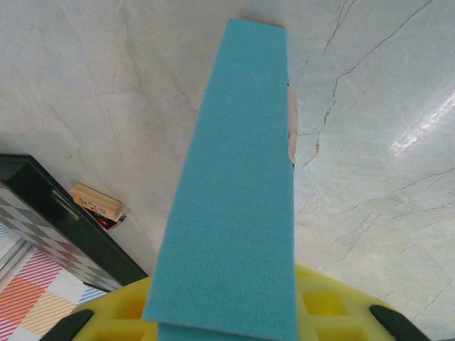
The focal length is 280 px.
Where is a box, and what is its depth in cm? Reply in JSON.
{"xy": [238, 177], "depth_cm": 7.3}
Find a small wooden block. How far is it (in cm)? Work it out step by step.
Pixel: (97, 201)
Endpoints: (70, 190), (123, 215)
Size in pixels = sqrt((123 - 70)^2 + (215 - 190)^2) = 59 px
Actual size: about 6.8 cm
Depth = focal length * actual size / size in pixels = 280 * 6.8 / 59 = 32.3 cm
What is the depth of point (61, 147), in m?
0.290
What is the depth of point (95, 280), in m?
0.538
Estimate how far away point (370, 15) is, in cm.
11.5
